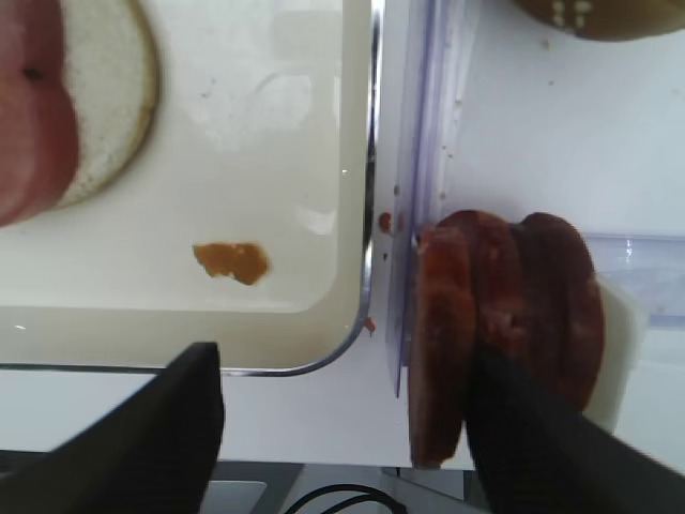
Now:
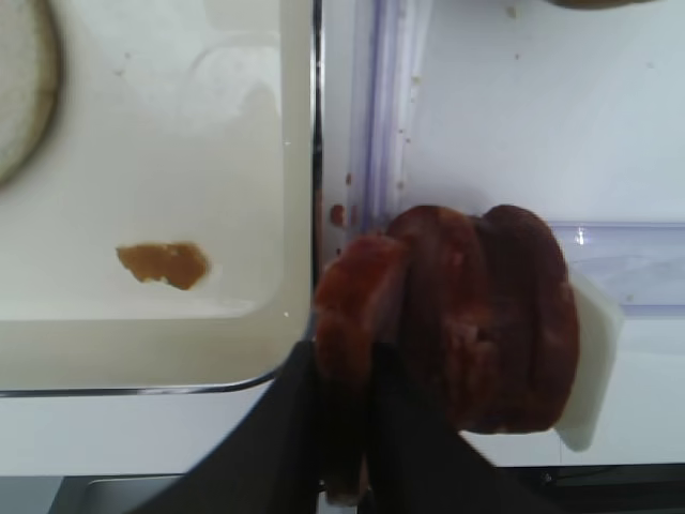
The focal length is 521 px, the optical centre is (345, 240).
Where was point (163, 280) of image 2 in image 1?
[230, 275]
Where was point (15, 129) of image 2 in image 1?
[120, 139]
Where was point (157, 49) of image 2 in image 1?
[238, 75]
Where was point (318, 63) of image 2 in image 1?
[374, 87]
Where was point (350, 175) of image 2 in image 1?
[397, 186]
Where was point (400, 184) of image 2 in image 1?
[443, 195]
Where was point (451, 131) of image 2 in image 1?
[490, 147]
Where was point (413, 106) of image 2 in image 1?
[456, 125]
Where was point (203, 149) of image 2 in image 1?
[272, 160]
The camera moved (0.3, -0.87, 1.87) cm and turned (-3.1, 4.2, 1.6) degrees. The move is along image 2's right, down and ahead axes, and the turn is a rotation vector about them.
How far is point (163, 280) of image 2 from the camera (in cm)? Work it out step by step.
Same point in image 1: (230, 275)
Lens distortion: small
Corrected for the turn = (230, 275) rotated by (3.1, -4.2, -1.6) degrees = (190, 251)
Disparity in y = 251 - 280 = -29 px
Pixels from centre = 251 - 240 = 11 px
Depth = (focal length * move down - pixels from centre * move ahead) / disparity = (521 * (-0.87) - 11 * 1.87) / (-29) = (-453.27 - 20.57) / (-29) = -473.84 / (-29) = 16.3 cm
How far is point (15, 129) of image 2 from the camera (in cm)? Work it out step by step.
Same point in image 1: (120, 139)
Lens distortion: small
Corrected for the turn = (120, 139) rotated by (3.1, -4.2, -1.6) degrees = (67, 112)
Disparity in x = 67 - 15 = 52 px
Pixels from centre = 67 - 345 = -278 px
Depth = (focal length * move right - pixels from centre * move ahead) / disparity = (521 * 0.3 - (-278) * 1.87) / 52 = (156.3 - (-519.86)) / 52 = 676.16 / 52 = 13.0 cm
